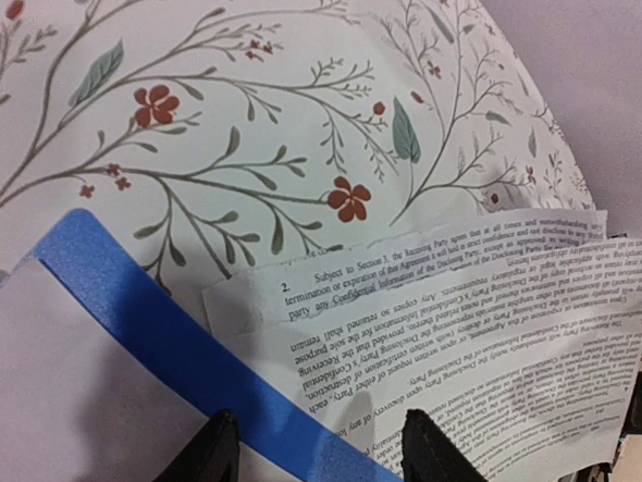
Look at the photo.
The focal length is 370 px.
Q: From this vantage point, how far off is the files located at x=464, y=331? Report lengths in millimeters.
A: About 143 millimeters
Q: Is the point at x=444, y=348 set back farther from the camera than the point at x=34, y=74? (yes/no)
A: Yes
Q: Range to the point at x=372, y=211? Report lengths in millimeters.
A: About 141 millimeters
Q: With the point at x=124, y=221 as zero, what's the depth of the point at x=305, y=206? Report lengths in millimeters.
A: About 32 millimeters
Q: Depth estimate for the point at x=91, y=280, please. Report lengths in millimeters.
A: About 85 millimeters
